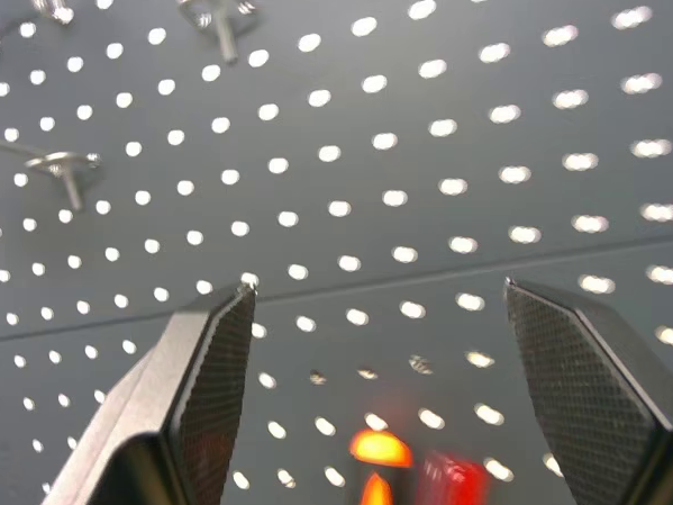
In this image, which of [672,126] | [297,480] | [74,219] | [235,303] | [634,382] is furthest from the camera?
[74,219]

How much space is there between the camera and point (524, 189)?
0.535ft

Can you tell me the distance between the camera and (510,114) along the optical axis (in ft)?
0.536

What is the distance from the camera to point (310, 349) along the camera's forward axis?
18.9cm

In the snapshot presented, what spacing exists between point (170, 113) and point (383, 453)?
0.566ft

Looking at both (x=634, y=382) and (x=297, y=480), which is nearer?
(x=634, y=382)

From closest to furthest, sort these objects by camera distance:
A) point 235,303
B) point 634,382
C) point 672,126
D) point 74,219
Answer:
1. point 634,382
2. point 235,303
3. point 672,126
4. point 74,219

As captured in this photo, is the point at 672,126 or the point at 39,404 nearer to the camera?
the point at 672,126

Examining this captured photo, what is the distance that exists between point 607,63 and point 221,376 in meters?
0.165

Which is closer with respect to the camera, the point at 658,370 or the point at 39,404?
the point at 658,370

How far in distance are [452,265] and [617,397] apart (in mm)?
111

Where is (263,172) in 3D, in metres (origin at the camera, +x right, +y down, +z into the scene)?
(-0.031, -0.034, 0.188)

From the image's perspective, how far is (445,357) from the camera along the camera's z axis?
174 mm

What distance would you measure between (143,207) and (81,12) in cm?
9.8

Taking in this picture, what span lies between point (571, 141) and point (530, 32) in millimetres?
43

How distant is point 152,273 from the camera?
206 mm

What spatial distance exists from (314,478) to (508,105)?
0.563ft

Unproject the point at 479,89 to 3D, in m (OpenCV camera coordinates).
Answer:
(0.054, -0.062, 0.166)

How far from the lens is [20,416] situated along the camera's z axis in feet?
0.773

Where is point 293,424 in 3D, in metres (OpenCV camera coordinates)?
(-0.018, 0.075, 0.192)

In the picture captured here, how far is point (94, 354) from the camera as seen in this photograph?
217mm

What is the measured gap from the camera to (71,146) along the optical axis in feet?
0.706

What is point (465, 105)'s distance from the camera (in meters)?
0.167
